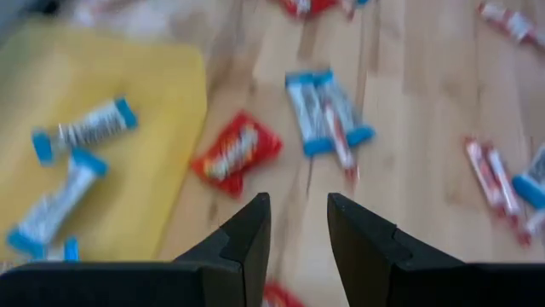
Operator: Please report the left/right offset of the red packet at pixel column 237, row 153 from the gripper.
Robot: Left: 1.8 in
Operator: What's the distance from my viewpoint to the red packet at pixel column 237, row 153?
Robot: 10.4 in
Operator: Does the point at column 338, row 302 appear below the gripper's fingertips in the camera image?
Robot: Yes
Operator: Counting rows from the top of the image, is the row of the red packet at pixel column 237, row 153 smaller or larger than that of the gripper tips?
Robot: Smaller
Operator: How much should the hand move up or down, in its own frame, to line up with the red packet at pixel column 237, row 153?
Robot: Down: 1.3 in
